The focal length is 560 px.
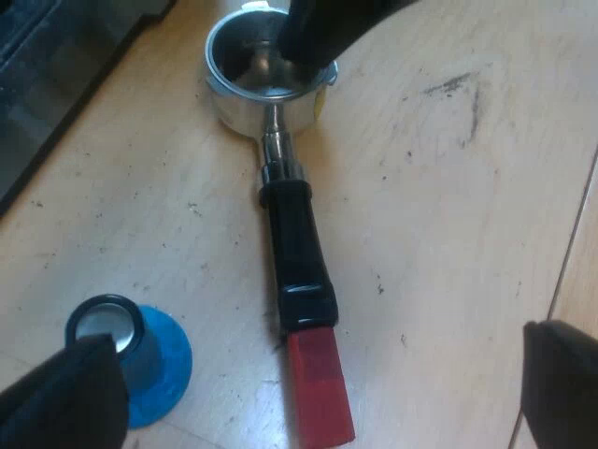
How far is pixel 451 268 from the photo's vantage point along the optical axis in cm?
28.8

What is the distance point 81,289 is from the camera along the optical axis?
0.26 metres

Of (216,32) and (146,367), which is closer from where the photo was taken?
(146,367)

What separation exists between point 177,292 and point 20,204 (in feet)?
0.28

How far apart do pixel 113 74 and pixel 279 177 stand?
0.11 meters

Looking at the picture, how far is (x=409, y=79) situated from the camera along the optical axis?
1.080ft

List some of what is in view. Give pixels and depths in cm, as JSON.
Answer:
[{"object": "bench", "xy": [448, 214], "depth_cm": 29.9}]

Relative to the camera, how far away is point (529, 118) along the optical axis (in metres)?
0.33

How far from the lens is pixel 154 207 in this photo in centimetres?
27.7

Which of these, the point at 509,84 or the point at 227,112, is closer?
the point at 227,112

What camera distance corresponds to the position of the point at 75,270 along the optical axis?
0.26m

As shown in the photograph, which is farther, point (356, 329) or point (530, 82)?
point (530, 82)

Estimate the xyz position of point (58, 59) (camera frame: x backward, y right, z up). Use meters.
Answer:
(-0.247, -0.107, 0.077)

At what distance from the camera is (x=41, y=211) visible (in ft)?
0.88

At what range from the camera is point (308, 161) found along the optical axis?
11.79 inches

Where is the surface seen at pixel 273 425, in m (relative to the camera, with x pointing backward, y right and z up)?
(-0.247, -0.014, -0.081)

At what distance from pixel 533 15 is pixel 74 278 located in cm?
31.4

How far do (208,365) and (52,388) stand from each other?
0.16m
